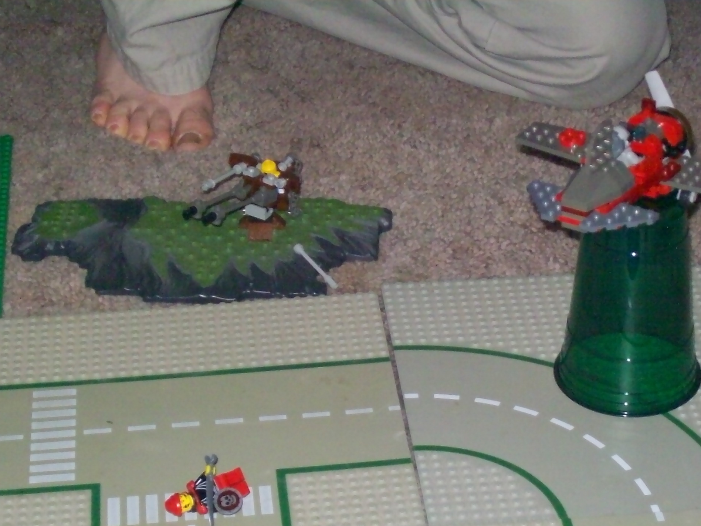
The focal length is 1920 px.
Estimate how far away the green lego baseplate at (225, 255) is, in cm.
128.9
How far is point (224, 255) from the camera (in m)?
1.280
